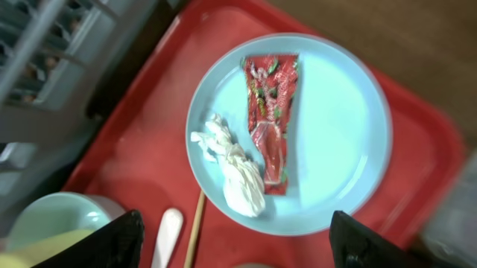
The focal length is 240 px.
### what move in the camera's directions, left/right, up/down and forward/back, gets the red wrapper at (270, 69) to where the red tray at (133, 170) is? A rough figure will do.
0.15m left, 0.10m down, 0.03m forward

### Left or right: which way does the red tray at (133, 170) travel to reach the blue plate at (340, 141) in this shot?
Right

### Is the red wrapper down or up from the blue plate at (340, 141), going by the image?
Up

